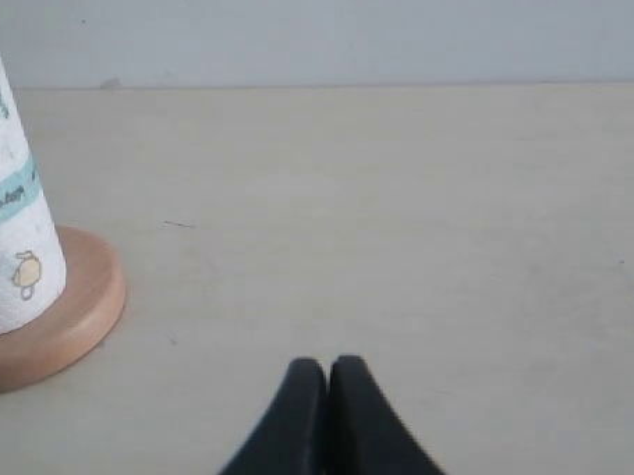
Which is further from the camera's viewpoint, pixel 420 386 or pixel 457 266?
pixel 457 266

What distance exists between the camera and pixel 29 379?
36.7cm

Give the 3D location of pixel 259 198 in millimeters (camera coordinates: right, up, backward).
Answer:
(-43, 29, -515)

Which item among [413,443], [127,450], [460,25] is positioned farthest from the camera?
[460,25]

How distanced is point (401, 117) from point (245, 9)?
17.7cm

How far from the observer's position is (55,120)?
0.636 metres

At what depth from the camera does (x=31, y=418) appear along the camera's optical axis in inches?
13.80

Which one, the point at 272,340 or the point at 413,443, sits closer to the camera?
the point at 413,443

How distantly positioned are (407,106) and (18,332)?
0.402 m

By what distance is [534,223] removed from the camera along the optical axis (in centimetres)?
47.7

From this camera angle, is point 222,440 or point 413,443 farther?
point 222,440

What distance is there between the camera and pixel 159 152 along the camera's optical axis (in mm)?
579

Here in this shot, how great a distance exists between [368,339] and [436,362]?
0.041 m

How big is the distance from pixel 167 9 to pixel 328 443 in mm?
609

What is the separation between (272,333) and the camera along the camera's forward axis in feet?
1.291

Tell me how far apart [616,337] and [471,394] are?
0.315 ft

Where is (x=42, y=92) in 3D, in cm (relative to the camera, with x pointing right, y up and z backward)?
(-27.1, 14.4, -68.8)

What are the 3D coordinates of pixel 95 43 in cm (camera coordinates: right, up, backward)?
(-21.1, 18.5, -66.1)

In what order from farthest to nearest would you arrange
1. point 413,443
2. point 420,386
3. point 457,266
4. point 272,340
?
1. point 457,266
2. point 272,340
3. point 420,386
4. point 413,443

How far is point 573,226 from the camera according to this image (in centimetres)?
47.2

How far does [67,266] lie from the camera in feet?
1.364

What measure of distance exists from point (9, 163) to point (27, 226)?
37mm

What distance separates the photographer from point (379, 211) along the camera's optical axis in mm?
496
